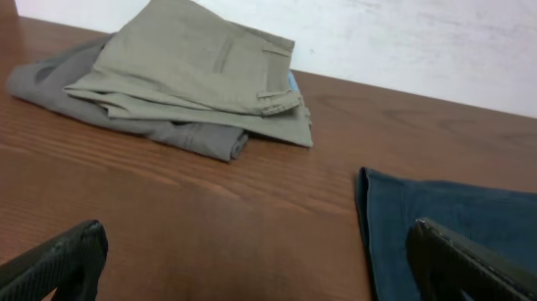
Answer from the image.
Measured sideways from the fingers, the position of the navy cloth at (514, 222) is eleven inches right.
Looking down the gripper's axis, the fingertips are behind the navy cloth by seven inches.
